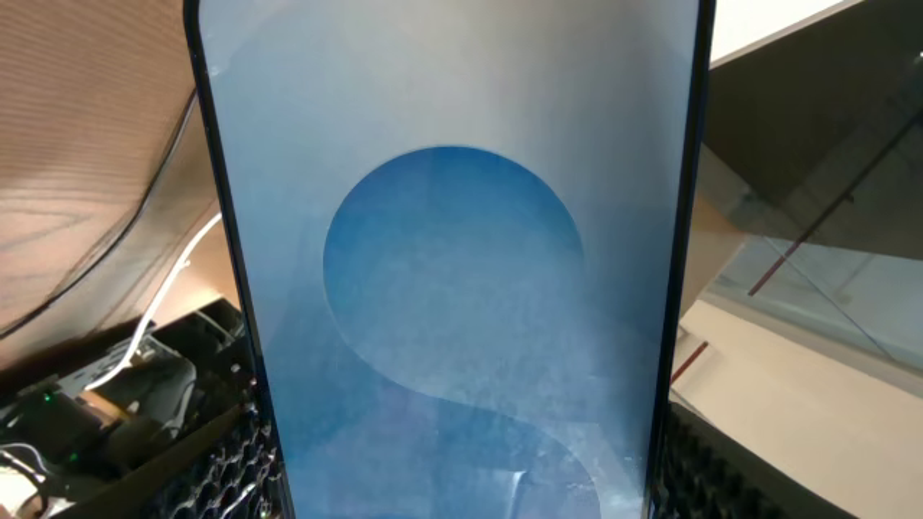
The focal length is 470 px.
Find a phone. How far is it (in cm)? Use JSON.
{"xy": [453, 137], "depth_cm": 7.4}
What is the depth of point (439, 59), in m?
0.071
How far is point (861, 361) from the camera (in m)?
2.158
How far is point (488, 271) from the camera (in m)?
0.080
